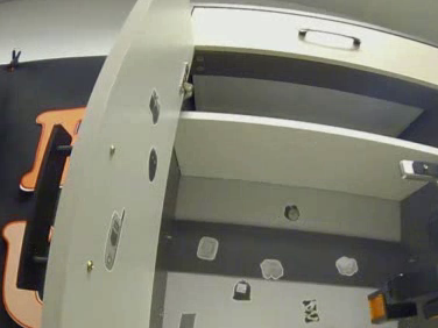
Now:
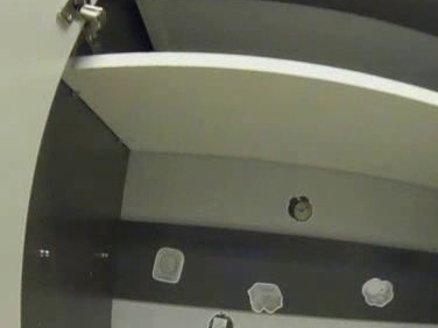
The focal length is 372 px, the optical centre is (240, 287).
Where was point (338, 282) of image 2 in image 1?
[320, 259]
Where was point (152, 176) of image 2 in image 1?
[196, 191]
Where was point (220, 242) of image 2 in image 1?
[241, 234]
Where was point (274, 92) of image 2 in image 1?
[277, 138]
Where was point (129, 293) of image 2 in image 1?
[179, 268]
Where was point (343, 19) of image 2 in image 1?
[315, 92]
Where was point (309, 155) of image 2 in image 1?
[296, 177]
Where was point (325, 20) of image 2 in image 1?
[305, 93]
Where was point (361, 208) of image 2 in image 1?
[332, 212]
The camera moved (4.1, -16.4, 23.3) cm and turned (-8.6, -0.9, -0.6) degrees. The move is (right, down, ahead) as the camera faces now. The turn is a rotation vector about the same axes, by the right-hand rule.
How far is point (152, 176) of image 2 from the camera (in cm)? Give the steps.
Same point in image 1: (196, 191)
Lens distortion: too large to triangulate
Depth: about 45.7 cm
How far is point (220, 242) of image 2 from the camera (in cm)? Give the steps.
Same point in image 1: (241, 234)
Lens distortion: too large to triangulate
Depth: about 47.3 cm
